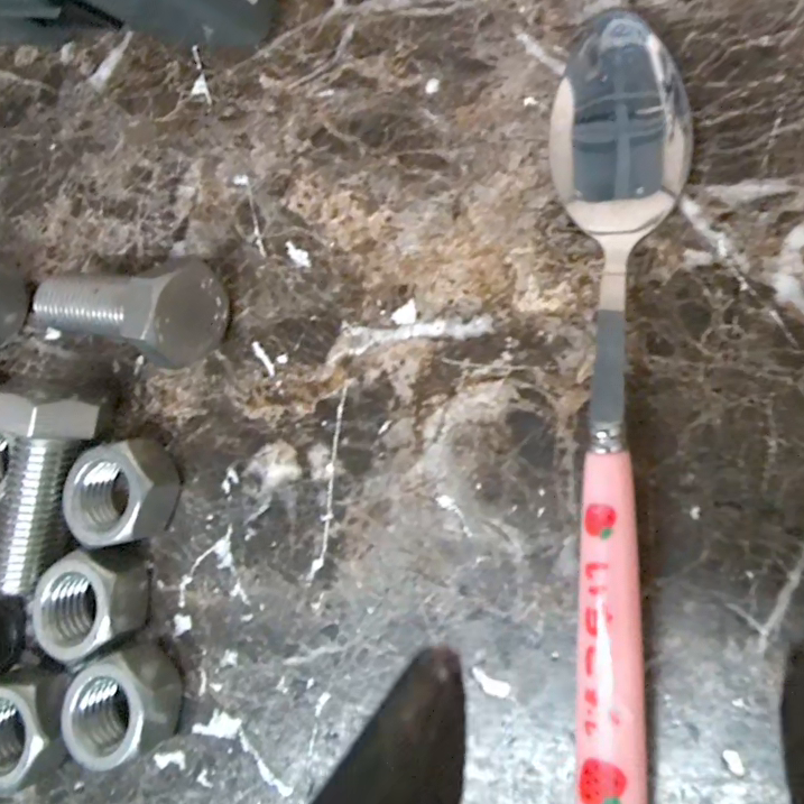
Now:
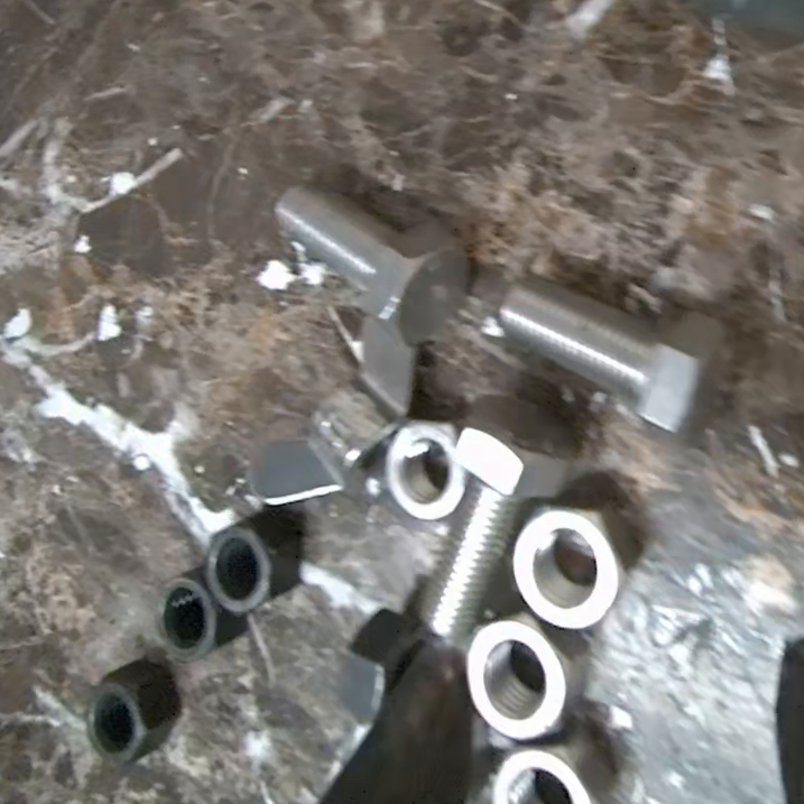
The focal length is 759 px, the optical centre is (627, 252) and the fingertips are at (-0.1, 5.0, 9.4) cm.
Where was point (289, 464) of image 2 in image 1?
out of view
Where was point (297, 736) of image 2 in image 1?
out of view
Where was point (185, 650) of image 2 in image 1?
out of view
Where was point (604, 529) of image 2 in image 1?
[135, 454]
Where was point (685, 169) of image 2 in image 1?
[185, 165]
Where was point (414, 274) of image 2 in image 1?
out of view
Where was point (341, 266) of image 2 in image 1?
out of view
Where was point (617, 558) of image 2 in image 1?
[148, 474]
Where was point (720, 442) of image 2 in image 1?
[231, 362]
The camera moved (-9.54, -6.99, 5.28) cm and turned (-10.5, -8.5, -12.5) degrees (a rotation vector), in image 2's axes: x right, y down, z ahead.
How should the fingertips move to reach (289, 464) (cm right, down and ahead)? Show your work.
Match in image 1: out of view, so can't triangulate
Depth ~ 18.4 cm
Right of the camera ~ -8.2 cm
Down from the camera ~ 4.8 cm
Offset = (right, down, depth) - fingertips = (-8.2, 4.8, 18.4) - (-0.1, 5.0, 9.4) = (-8.1, -0.2, 9.0) cm
Would the fingertips close on that exact spot? no
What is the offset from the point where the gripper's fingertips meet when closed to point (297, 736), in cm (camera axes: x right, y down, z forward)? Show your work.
Match in image 1: out of view, so can't triangulate
Depth ~ 19.8 cm
Right of the camera ~ -8.7 cm
Down from the camera ~ 11.9 cm
Offset = (right, down, depth) - fingertips = (-8.7, 11.9, 19.8) - (-0.1, 5.0, 9.4) = (-8.6, 6.9, 10.4) cm
Would the fingertips close on that exact spot? no
